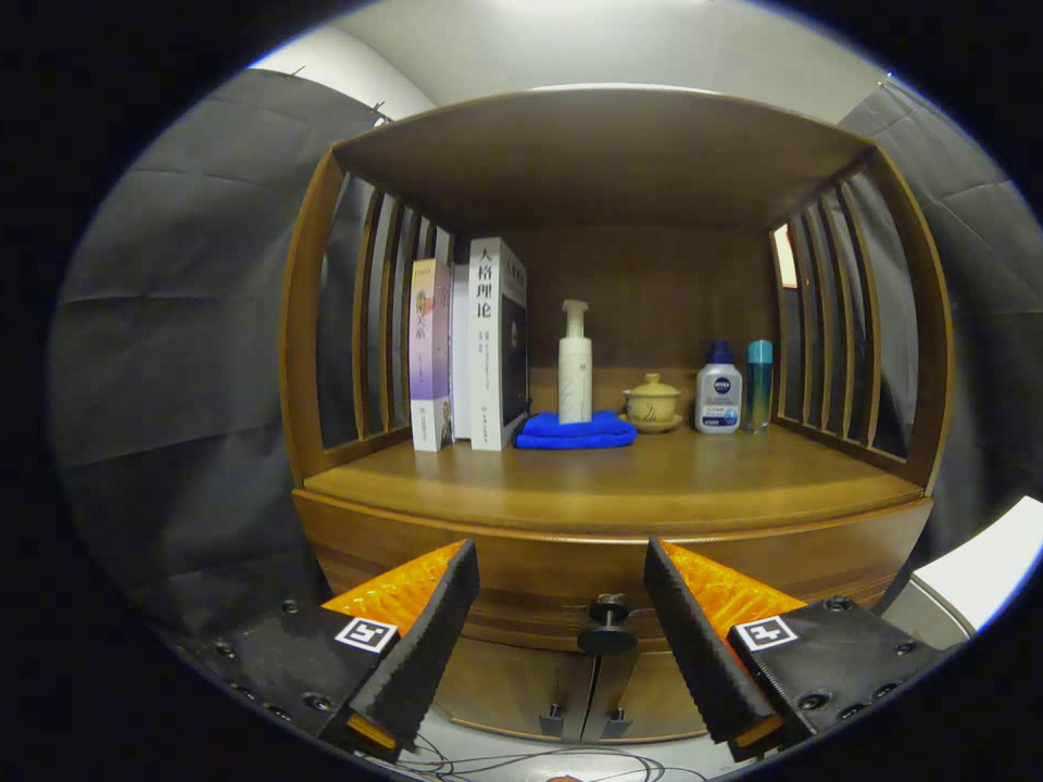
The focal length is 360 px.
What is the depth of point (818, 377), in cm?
37.0
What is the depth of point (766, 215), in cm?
40.7
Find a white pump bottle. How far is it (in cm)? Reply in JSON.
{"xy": [576, 345], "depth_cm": 44.0}
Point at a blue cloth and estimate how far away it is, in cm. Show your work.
Location: (605, 432)
Opposite edges: (520, 432), (634, 428)
Size in the image = sqrt((634 - 520)^2 + (432 - 428)^2) = 114 px
Physical size ≈ 12.7 cm
Depth = focal length * physical size / size in the image = 360 * 12.7 / 114 = 40.1 cm
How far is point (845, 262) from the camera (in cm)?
27.9
